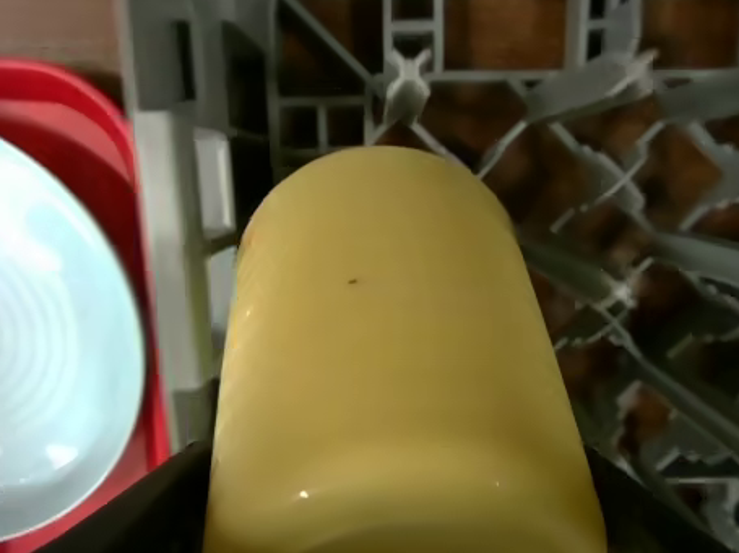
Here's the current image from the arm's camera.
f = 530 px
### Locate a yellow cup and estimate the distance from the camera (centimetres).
(393, 359), 7.3 cm

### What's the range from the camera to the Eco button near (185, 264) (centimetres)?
not found

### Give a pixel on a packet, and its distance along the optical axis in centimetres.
not found

